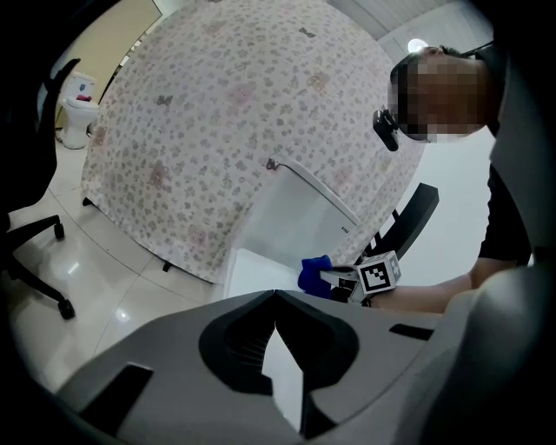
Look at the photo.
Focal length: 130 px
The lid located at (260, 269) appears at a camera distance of 13.5 in.
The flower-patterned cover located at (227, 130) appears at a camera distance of 17.2 in.
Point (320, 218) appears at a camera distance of 15.8 in.
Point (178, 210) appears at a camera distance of 20.6 in.
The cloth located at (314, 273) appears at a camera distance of 14.0 in.
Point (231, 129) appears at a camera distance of 17.1 in.
